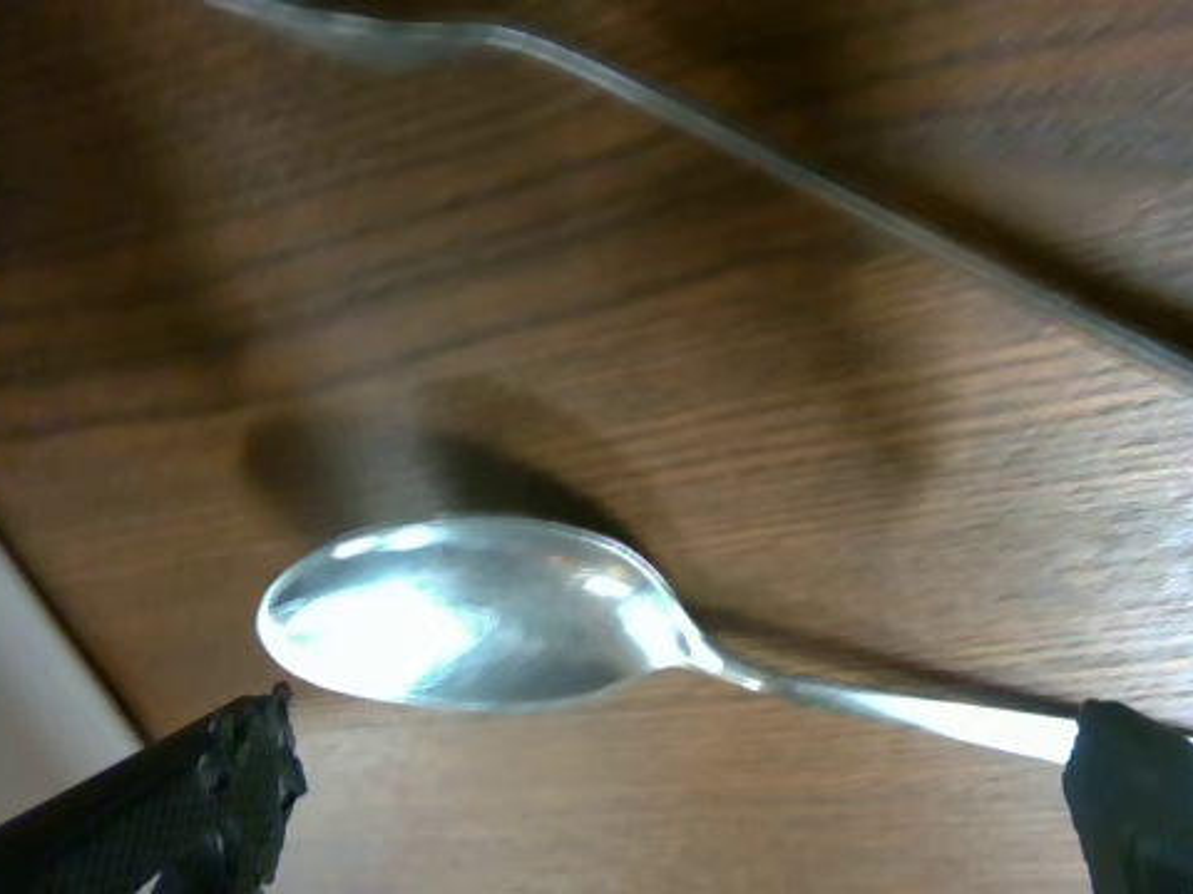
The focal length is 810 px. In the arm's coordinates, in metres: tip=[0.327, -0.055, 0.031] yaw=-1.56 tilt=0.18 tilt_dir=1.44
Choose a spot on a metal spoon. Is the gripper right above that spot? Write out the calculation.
Metal spoon: at (374, 40)
Where the gripper would land: (719, 557)
Offset right in the image ≈ -0.047 m
Offset up in the image ≈ 0.077 m
Image right, in the arm's axes = (cos(yaw), sin(yaw)) = (cos(-1.56), sin(-1.56)) = (0.011, -1.000)
Image up, in the arm's axes = (-sin(yaw), cos(yaw)) = (1.000, 0.011)
Move = offset right × image right + offset up × image up = -0.047 × (0.011, -1.000) + 0.077 × (1.000, 0.011) = (0.076, 0.048) m
Target = tip + move = (0.327, -0.055) + (0.076, 0.048) = (0.403, -0.007) m
Length of the move = √(0.076² + 0.048²) = 0.090 m
Lined up (within 0.02 m)? 0.090 ≥ 0.02, so no
